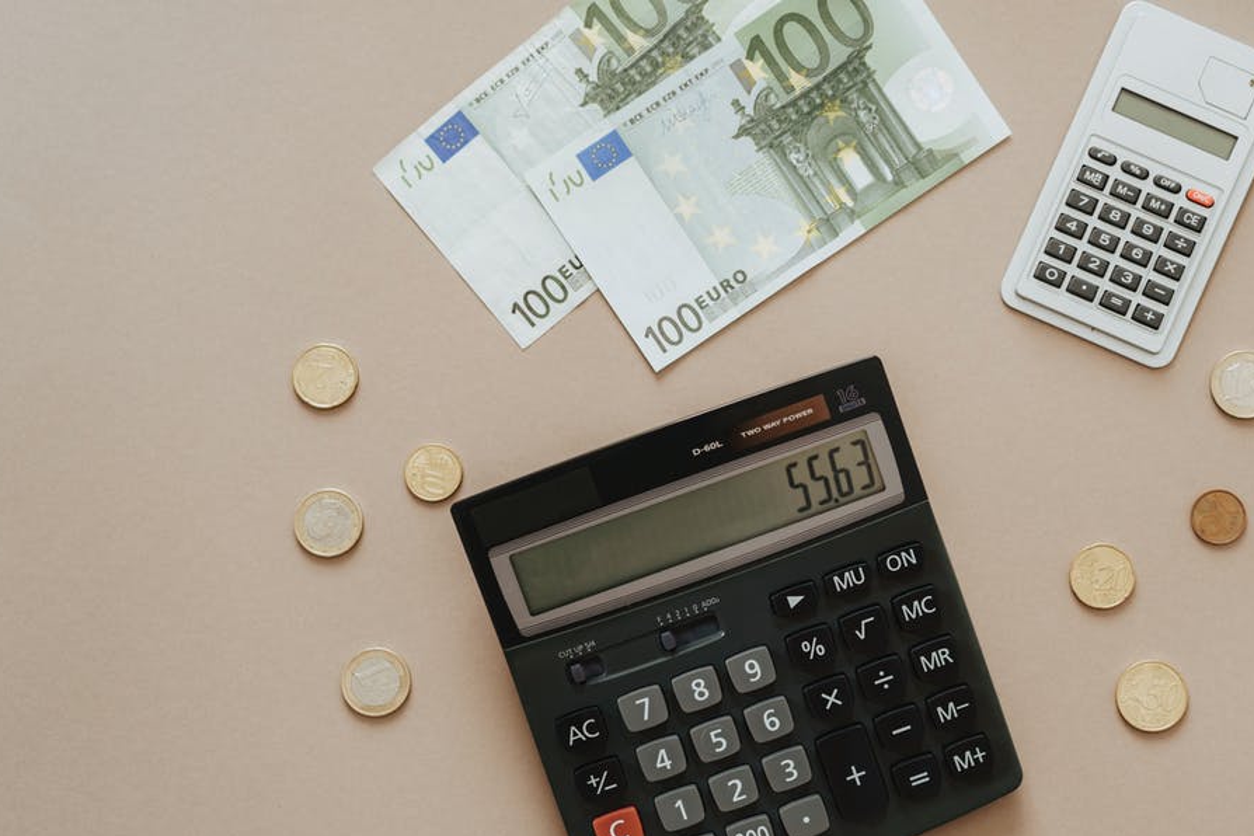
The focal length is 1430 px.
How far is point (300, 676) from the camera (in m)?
0.50
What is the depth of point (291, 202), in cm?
50.2
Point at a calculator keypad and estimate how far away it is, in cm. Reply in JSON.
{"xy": [1124, 237], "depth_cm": 49.4}
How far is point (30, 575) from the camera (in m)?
0.50
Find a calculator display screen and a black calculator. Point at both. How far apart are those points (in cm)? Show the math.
Calculator display screen: at (699, 521), depth ≈ 46.8 cm
Black calculator: at (741, 637), depth ≈ 46.8 cm
Gap across the image ≈ 4.1 cm
Depth gap = 46.8 - 46.8 = 0.0 cm
Distance = sqrt(gap across the image^2 + depth gap^2) = sqrt(4.1^2 + 0.0^2) = 4.1 cm
